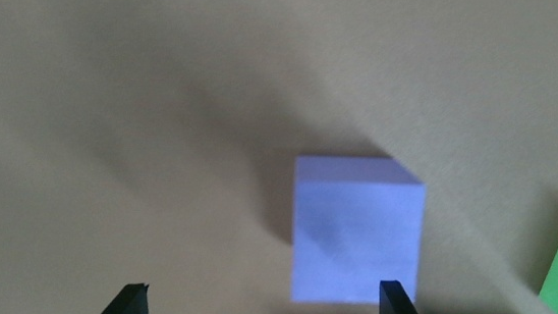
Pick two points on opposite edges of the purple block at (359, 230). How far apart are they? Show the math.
Real size: about 5.9 cm
Edges: (293, 228), (420, 232)
Apparent size = sqrt((420 - 293)^2 + (232 - 228)^2) = 127 px
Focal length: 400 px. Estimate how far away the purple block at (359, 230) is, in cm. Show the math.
Distance from the camera = focal length * real size / apparent size = 400 * 5.9 / 127 = 18.6 cm
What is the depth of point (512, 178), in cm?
23.4
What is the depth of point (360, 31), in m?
0.22
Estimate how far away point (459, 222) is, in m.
0.24
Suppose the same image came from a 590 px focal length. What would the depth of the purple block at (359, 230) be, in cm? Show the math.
Distance from the camera = focal length * real size / apparent size = 590 * 5.9 / 127 = 27.4 cm
